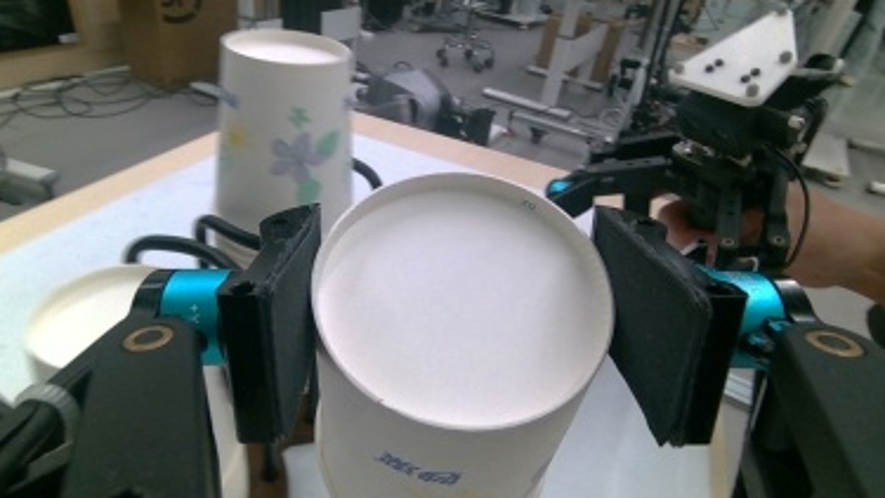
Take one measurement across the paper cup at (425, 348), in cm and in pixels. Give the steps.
Real size ≈ 4.7 cm
Opposite edges: (319, 348), (605, 348)
Size in the image = 605 - 319 = 286 px
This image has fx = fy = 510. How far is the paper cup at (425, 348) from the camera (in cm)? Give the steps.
Distance = focal length × real size / size in the image = 510 × 4.7 / 286 = 8.4 cm
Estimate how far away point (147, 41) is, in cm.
231.9
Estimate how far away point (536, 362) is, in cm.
8.2
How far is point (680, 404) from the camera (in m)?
0.076
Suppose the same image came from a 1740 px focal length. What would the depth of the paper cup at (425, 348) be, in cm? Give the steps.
Distance = focal length × real size / size in the image = 1740 × 4.7 / 286 = 28.6 cm
